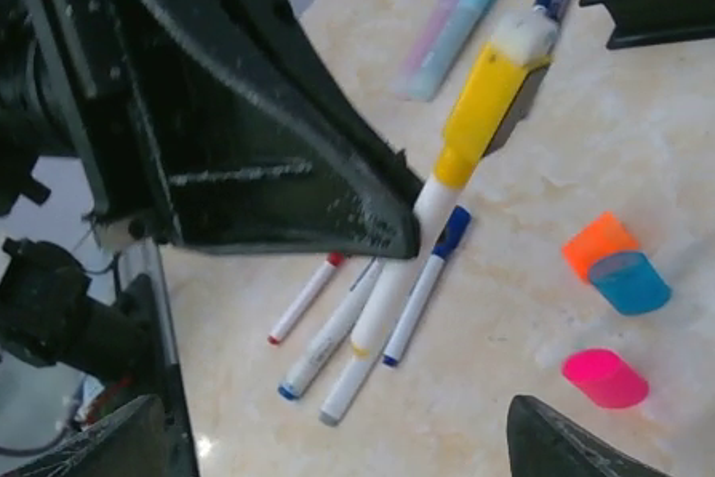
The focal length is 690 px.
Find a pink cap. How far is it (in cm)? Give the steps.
Pixel: (599, 370)
Endpoints: (577, 352), (632, 403)
Size in pixels = √((632 - 577)² + (403 - 352)²) = 75 px
True size ≈ 3.3 cm
Distance from the camera = focal length · true size / size in pixels = 690 · 3.3 / 75 = 30.4 cm
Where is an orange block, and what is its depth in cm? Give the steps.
Pixel: (603, 239)
Endpoints: (575, 268), (625, 228)
Size in pixels = √((625 - 575)² + (268 - 228)²) = 64 px
True size ≈ 2.9 cm
Distance from the camera = focal length · true size / size in pixels = 690 · 2.9 / 64 = 31.3 cm
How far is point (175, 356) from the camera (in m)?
0.595
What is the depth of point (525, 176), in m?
0.406
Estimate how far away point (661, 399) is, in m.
0.292
